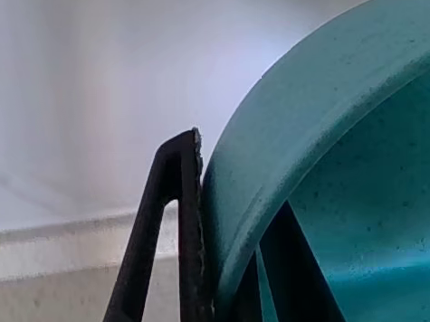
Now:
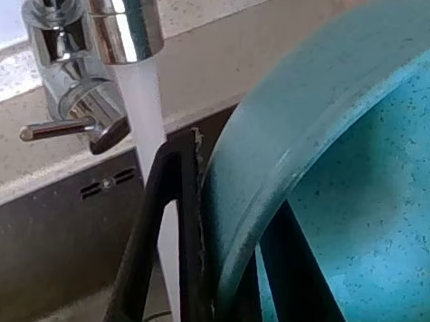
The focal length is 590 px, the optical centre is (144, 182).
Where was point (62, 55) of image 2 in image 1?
hidden
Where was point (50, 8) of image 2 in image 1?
hidden
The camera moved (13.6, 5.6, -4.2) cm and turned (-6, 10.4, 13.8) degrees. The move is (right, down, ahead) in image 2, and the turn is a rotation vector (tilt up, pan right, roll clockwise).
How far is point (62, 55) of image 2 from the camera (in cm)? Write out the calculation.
Same point in image 1: hidden, so can't triangulate
Depth ≈ 43.2 cm
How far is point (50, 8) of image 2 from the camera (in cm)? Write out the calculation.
Same point in image 1: hidden, so can't triangulate
Depth ≈ 41.7 cm
